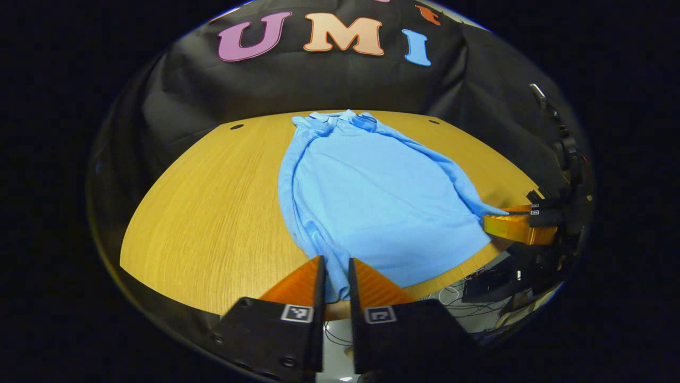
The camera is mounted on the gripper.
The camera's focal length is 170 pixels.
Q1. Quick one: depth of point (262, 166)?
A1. 27.3 cm.

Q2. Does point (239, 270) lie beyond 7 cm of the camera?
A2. Yes.

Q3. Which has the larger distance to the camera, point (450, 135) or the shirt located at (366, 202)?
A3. Point (450, 135).

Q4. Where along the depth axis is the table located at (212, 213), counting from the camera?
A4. 18.5 cm.

